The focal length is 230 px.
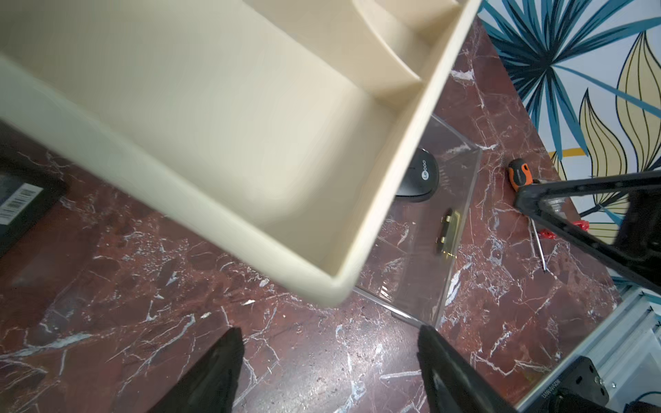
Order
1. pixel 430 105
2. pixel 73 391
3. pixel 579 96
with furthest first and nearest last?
pixel 579 96, pixel 73 391, pixel 430 105

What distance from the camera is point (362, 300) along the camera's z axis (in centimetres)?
32.8

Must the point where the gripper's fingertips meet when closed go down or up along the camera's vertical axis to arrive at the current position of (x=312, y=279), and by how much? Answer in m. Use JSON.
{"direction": "up", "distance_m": 0.030}

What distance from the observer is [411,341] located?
1.094 ft

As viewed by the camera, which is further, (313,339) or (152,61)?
(313,339)

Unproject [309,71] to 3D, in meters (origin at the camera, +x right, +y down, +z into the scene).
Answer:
(-0.010, -0.060, 0.111)

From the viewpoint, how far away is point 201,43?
101mm

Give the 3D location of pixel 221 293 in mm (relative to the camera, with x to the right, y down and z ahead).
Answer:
(-133, 102, 286)

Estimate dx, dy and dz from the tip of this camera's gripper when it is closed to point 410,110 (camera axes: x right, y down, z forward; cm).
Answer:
(3.4, -8.7, 0.1)

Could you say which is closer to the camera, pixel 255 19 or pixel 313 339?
pixel 255 19

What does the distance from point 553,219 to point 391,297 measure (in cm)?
22.4

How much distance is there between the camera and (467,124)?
45.0cm

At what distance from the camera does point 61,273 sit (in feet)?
0.823

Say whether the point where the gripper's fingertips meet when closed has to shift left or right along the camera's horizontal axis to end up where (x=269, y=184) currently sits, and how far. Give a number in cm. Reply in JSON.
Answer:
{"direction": "left", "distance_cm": 2.6}

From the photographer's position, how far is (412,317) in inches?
13.23

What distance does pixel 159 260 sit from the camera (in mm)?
276

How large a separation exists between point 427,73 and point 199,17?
105 mm

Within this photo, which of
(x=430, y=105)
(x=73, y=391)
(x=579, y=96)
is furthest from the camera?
(x=579, y=96)

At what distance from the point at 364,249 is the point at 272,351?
0.277m

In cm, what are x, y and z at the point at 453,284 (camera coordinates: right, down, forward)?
(19.7, 11.8, 36.9)

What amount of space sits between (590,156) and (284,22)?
66.3 centimetres

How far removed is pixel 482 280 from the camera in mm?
385

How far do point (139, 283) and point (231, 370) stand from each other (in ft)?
0.857

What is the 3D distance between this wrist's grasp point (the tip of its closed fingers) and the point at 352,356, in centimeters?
25.7

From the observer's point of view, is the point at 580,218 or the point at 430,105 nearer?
the point at 430,105

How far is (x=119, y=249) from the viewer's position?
0.269 metres

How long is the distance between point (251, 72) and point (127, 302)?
0.967 ft
